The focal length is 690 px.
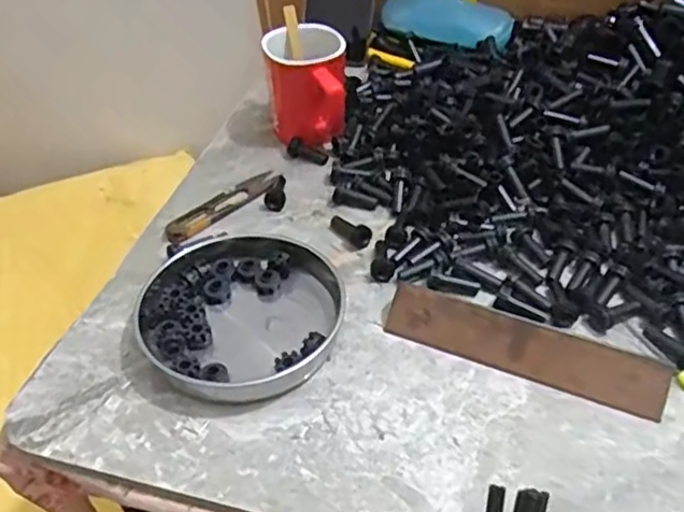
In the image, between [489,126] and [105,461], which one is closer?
[105,461]

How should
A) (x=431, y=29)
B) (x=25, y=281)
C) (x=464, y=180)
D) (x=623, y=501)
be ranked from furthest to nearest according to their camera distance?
(x=25, y=281) > (x=431, y=29) > (x=464, y=180) > (x=623, y=501)

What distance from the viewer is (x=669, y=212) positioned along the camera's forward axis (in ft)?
1.81

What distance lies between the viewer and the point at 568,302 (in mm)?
498

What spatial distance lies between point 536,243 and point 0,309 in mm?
739

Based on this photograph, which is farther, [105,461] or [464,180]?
[464,180]

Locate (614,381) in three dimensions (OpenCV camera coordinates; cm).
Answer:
(17.3, 7.9, 43.7)

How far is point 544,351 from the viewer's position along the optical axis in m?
0.45

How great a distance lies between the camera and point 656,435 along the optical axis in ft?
1.38

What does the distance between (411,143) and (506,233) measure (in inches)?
5.44

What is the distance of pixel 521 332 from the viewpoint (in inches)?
17.95

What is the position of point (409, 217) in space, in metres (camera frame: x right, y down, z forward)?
(0.056, -0.032, 0.573)

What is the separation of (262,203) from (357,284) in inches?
5.16

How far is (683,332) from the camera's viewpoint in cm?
48.2

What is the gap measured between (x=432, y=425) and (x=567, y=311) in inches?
5.10

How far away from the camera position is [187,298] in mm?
504

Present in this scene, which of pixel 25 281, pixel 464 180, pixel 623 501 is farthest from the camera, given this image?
pixel 25 281

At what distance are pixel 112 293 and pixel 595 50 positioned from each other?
510mm

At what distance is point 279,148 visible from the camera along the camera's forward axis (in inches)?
26.35

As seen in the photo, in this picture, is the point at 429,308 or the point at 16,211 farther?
the point at 16,211

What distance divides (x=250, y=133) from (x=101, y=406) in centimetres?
32.9

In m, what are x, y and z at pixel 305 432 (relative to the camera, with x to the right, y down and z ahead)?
(-0.022, 0.110, 0.428)

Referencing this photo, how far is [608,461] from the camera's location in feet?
1.34
